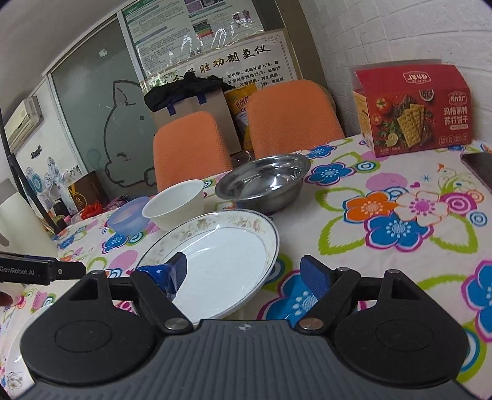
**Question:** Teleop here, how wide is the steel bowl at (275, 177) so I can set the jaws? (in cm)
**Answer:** around 11.3 centimetres

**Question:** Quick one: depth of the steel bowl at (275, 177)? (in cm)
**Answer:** around 35.4 centimetres

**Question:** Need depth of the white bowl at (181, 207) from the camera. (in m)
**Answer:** around 0.320 metres

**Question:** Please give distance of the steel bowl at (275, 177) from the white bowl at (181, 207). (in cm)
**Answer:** around 14.9 centimetres

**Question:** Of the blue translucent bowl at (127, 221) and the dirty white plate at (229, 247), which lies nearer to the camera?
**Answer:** the dirty white plate

